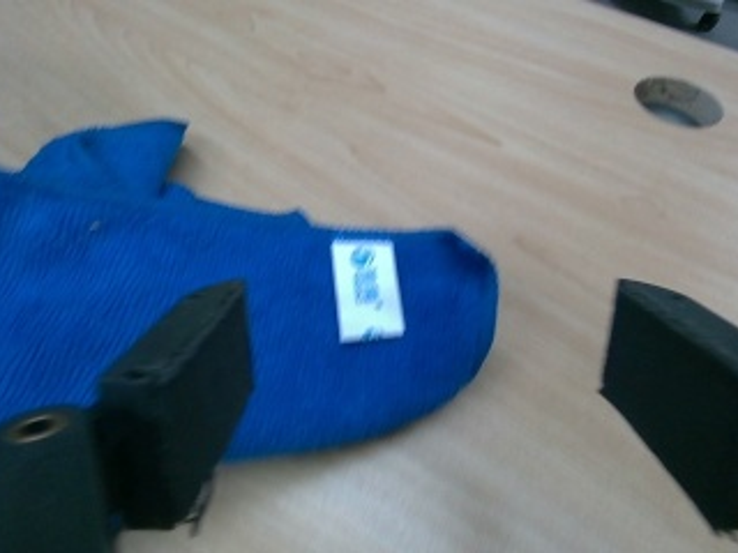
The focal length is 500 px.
Is the small white care label narrow enough for the jaws at an opening of 0.04 m?
yes

In this image, would the small white care label be right or left of the blue cloth at [56, 250]?
right

